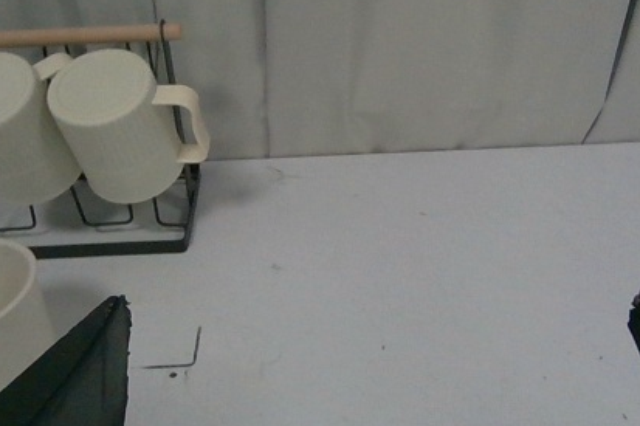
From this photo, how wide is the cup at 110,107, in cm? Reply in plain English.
A gripper closing on the cup at 110,107 needs an opening of about 9.4 cm.
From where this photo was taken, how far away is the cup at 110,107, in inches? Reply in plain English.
Seen from the camera, the cup at 110,107 lies at a depth of 16.6 in.
